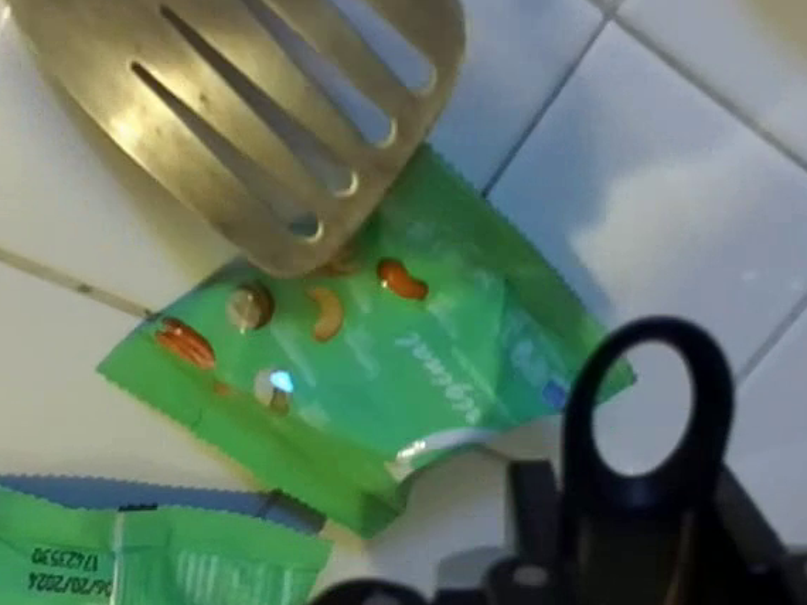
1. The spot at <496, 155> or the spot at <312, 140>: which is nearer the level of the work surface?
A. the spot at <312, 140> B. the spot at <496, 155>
B
